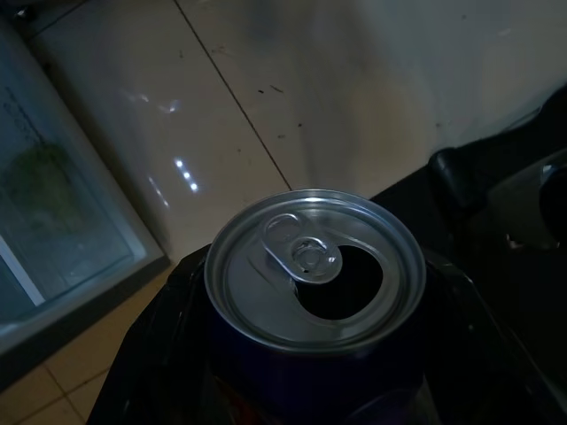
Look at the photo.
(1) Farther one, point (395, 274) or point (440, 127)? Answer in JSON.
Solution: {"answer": "point (440, 127)"}
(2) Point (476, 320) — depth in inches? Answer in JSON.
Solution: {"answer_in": 2.6}
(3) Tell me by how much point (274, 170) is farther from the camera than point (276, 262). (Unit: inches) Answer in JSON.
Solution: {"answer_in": 22.5}
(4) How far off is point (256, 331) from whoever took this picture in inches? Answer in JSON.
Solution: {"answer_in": 2.6}
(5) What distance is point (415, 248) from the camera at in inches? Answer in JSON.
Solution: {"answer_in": 3.1}
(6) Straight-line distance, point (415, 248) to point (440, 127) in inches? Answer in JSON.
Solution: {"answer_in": 25.7}
